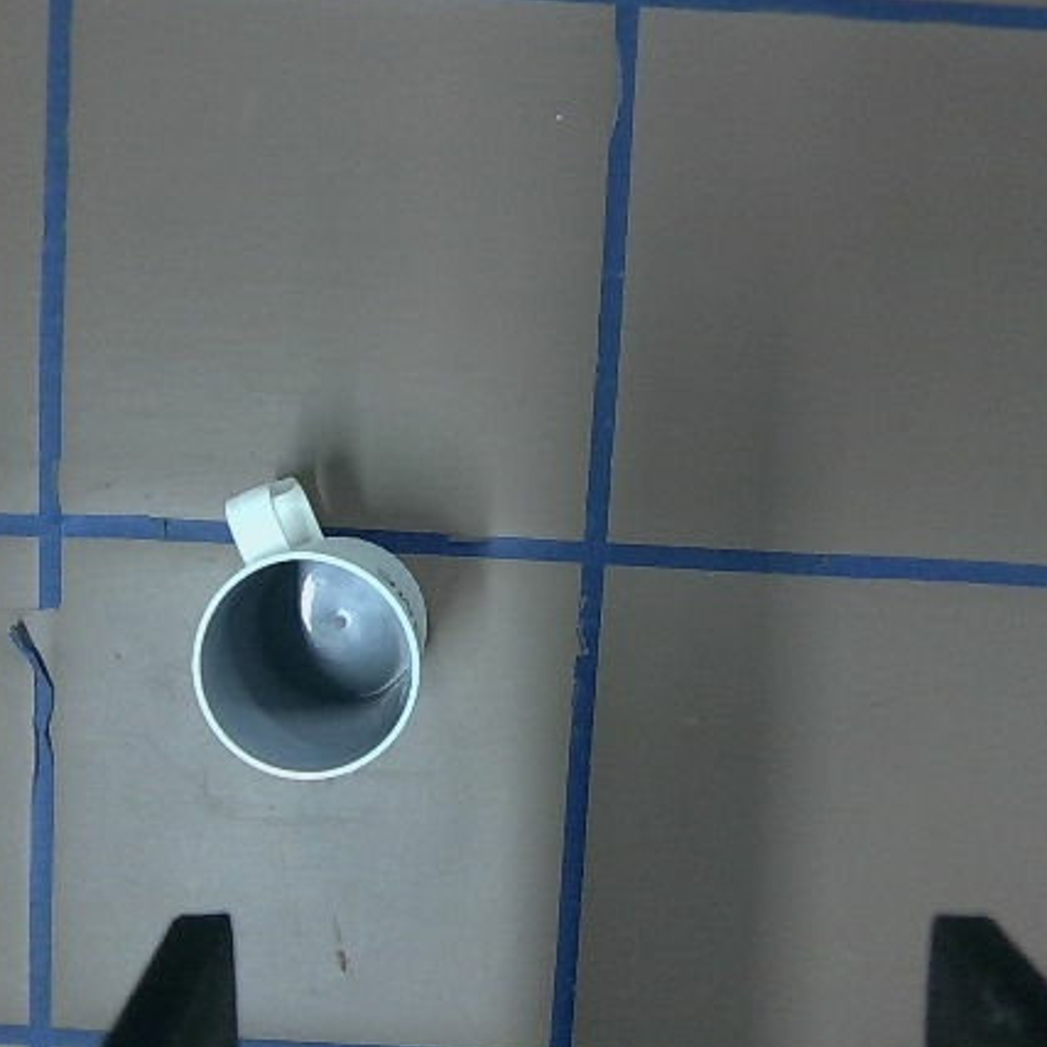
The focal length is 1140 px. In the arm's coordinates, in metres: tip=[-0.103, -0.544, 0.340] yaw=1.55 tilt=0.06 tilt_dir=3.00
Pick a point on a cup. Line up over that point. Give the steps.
Cup: at (307, 663)
Where the gripper would land: (513, 624)
Gap right in the picture ≈ -0.092 m
Gap up in the picture ≈ -0.014 m
Picture right, in the arm's axes = (cos(yaw), sin(yaw)) = (cos(1.55), sin(1.55)) = (0.021, 1.000)
Picture up, in the arm's axes = (-sin(yaw), cos(yaw)) = (-1.000, 0.021)
Move = gap right · picture right + gap up · picture up = -0.092 · (0.021, 1.000) + (-0.014) · (-1.000, 0.021) = (0.012, -0.092) m
Goal = tip + move = (-0.103, -0.544) + (0.012, -0.092) = (-0.091, -0.636) m
Distance to move = √(0.012² + (-0.092)²) = 0.093 m
Lined up before moving (within 0.02 m)? 0.093 ≥ 0.02, so no
